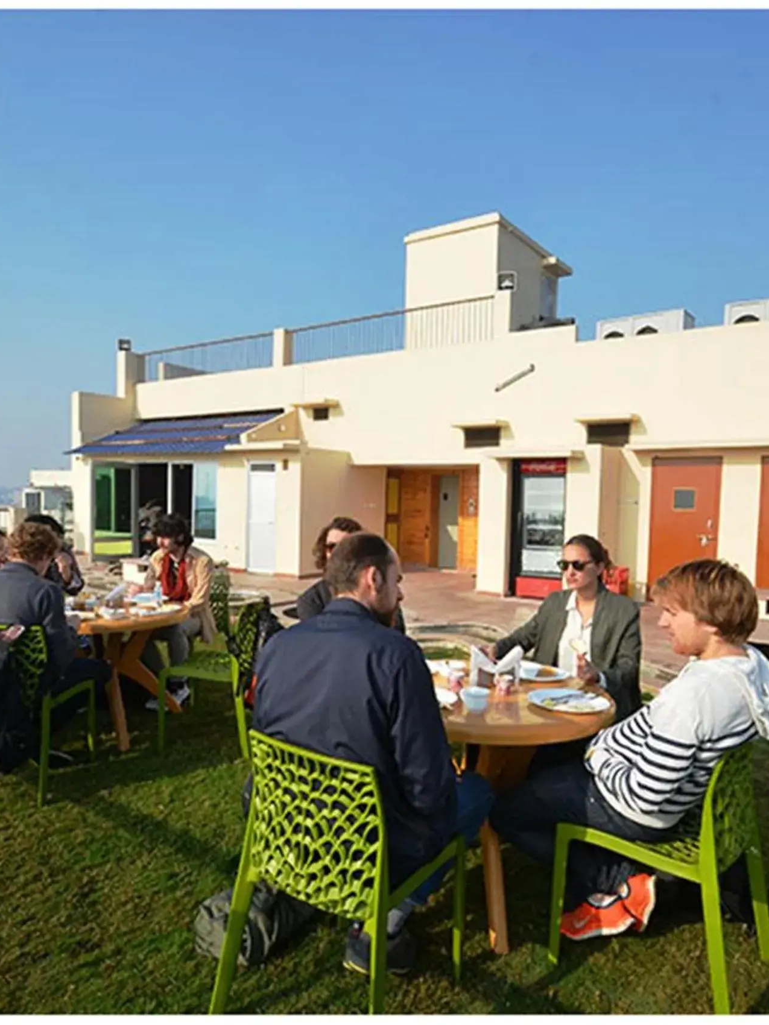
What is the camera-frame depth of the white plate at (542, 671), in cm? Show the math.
Opposite edges: (519, 669), (566, 678)
Physical size parallel to the image plane: about 22.2 cm
Size in the image = sqrt((566 - 519)^2 + (678 - 669)^2) = 48 px
Focal length: about 650 px
Depth = focal length * physical size / size in the image = 650 * 22.2 / 48 = 300.6 cm
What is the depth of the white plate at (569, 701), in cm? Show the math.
Opposite edges: (527, 696), (612, 706)
Physical size parallel to the image plane: about 34.1 cm
Size in the image = sqrt((612 - 527)^2 + (706 - 696)^2) = 86 px
Depth = focal length * physical size / size in the image = 650 * 34.1 / 86 = 257.7 cm
